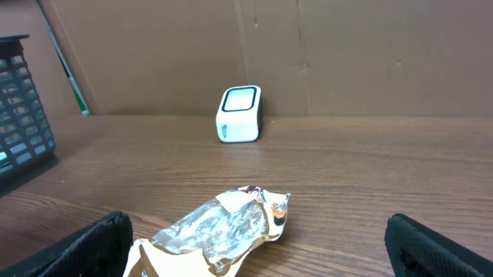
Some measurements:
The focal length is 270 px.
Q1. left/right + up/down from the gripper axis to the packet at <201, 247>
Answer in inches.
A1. Left 2.6 inches / down 6.6 inches

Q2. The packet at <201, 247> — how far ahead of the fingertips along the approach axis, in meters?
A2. 0.137 meters

